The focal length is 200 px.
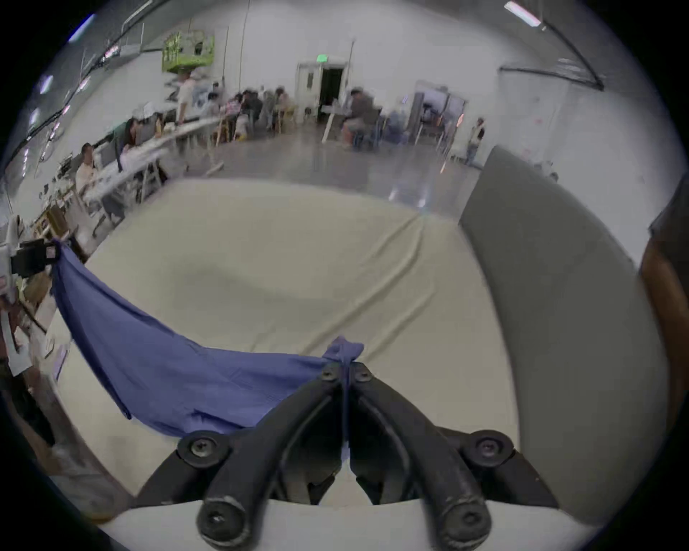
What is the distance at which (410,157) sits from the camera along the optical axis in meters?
3.96

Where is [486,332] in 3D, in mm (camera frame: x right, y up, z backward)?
(487, -194, -573)

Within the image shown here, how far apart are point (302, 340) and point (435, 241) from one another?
71.6 cm

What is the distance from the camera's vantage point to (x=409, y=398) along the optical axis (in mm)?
425

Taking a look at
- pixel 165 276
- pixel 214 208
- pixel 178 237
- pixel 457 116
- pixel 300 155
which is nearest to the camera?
pixel 165 276

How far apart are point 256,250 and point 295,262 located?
15.3 centimetres

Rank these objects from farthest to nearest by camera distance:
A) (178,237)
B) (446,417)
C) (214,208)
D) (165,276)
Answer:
(214,208)
(178,237)
(165,276)
(446,417)

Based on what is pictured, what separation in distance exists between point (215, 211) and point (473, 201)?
4.199 feet

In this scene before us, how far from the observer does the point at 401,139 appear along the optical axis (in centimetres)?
454.5

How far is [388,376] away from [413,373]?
0.221ft

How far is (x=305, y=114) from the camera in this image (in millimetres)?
4787

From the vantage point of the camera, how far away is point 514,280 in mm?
560

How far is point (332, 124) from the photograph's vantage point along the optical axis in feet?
10.66

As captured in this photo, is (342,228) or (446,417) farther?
(342,228)

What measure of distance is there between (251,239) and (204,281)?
23.6 cm

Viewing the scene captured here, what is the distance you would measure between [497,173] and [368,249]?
27.79 inches

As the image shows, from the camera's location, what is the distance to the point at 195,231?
697 millimetres

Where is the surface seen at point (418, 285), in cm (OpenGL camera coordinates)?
(25.3, -3.3, -67.0)

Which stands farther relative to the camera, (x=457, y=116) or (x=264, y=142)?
(x=457, y=116)

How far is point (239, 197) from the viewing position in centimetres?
90.0

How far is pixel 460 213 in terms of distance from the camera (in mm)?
2390

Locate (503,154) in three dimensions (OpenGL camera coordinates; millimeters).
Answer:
(707, 542, -616)

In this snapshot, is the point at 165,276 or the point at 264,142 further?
the point at 264,142
